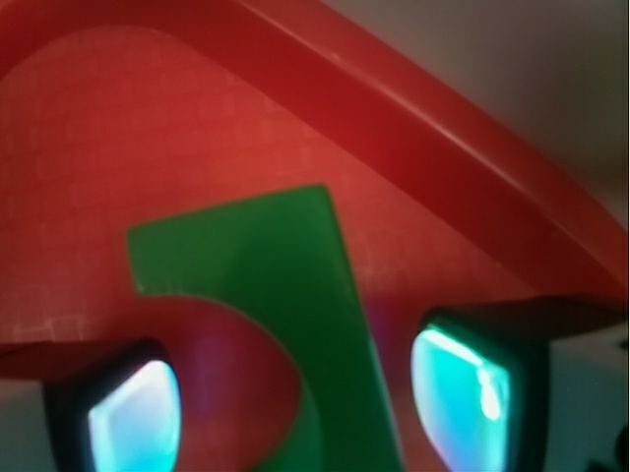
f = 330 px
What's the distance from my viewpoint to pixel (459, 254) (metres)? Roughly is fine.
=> 0.09
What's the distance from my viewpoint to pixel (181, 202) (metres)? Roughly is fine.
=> 0.09
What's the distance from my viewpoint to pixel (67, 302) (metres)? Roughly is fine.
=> 0.09
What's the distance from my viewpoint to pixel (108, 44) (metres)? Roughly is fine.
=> 0.09
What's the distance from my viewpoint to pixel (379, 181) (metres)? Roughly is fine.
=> 0.09
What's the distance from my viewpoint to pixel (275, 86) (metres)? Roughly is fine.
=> 0.09
